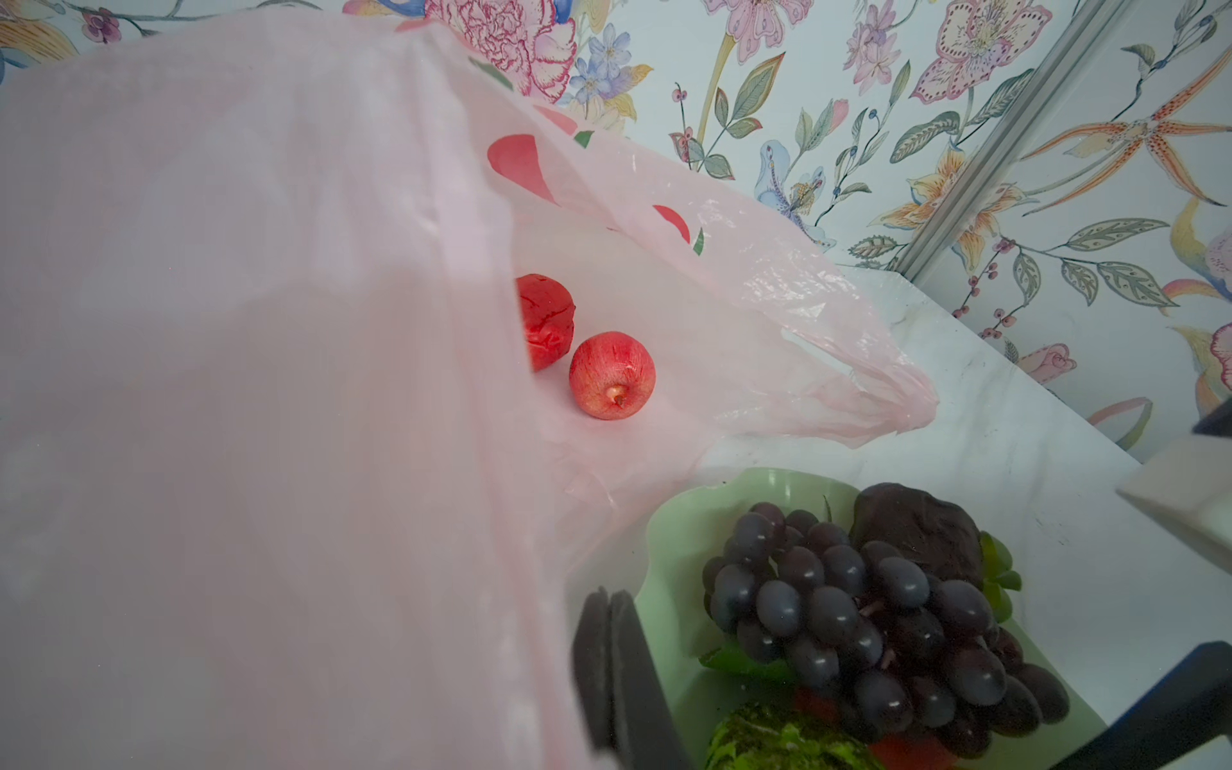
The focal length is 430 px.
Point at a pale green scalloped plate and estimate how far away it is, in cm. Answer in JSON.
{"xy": [690, 522], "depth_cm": 21.9}
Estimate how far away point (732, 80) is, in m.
0.539
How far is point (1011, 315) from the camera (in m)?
0.674
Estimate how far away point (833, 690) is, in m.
0.163
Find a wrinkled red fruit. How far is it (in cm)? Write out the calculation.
Location: (613, 367)
Edge pixels: (612, 332), (612, 419)
Span in pixels = 419 - 332 = 87 px
Actual span ≈ 5.8 cm
Depth = focal length × actual span / span in pixels = 430 × 5.8 / 87 = 28.7 cm
